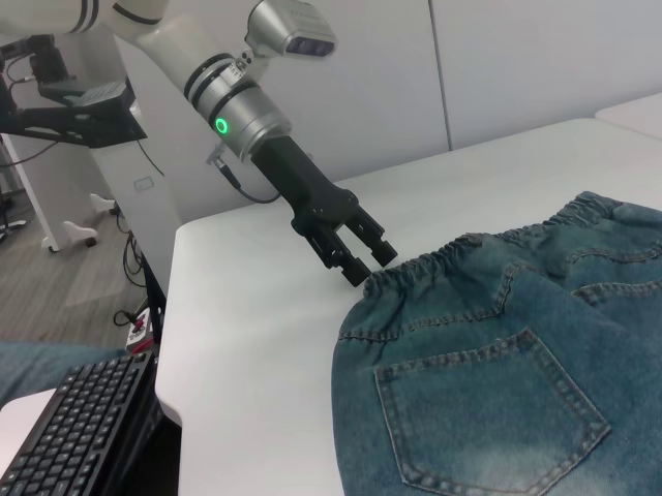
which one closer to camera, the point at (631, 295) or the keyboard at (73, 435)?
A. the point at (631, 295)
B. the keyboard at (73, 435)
A. the point at (631, 295)

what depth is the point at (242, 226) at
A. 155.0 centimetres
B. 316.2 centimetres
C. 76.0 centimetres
C. 76.0 centimetres

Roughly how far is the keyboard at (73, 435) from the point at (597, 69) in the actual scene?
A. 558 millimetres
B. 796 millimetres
B. 796 millimetres

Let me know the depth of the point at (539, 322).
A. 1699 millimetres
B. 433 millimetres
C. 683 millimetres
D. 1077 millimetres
B. 433 millimetres

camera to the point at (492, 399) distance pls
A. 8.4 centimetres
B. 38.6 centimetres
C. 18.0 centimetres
B. 38.6 centimetres

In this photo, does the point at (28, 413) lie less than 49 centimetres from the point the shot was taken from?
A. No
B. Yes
A. No

